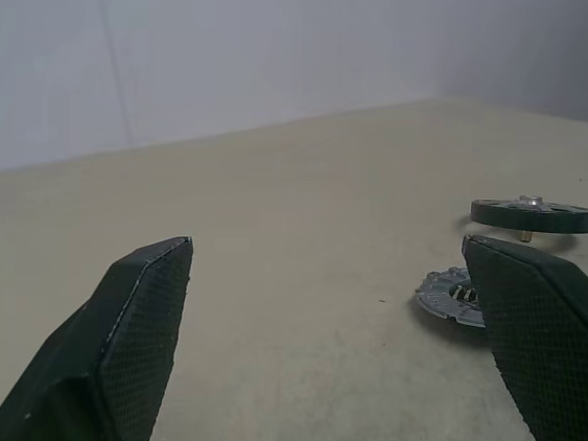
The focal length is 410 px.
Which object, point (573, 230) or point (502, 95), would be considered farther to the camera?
point (502, 95)

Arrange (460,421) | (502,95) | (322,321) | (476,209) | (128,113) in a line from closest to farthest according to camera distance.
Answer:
(460,421) → (322,321) → (476,209) → (128,113) → (502,95)

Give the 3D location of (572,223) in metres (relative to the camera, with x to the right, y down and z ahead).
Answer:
(0.188, 0.002, 0.279)

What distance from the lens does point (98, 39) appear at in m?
0.573

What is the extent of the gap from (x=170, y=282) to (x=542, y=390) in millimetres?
73

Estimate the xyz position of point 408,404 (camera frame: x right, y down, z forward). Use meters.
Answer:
(0.052, 0.084, 0.189)

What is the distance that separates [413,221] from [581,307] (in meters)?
0.296

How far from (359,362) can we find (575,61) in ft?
3.250

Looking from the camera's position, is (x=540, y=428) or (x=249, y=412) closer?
(x=540, y=428)

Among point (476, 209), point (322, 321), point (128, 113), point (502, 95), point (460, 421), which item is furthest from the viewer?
point (502, 95)

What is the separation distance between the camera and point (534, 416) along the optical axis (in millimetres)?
76

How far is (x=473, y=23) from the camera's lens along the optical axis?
85.3 centimetres

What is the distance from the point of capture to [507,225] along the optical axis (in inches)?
11.76

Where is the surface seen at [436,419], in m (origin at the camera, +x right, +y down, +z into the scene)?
(0.062, 0.087, 0.182)

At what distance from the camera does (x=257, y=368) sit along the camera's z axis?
0.699 ft

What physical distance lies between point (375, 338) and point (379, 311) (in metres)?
0.023

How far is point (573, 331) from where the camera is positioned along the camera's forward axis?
66mm

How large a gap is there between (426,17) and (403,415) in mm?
841

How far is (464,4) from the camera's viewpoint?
2.748 ft

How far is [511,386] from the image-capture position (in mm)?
84

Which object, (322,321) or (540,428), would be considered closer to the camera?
(540,428)

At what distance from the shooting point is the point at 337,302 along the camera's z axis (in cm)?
26.0
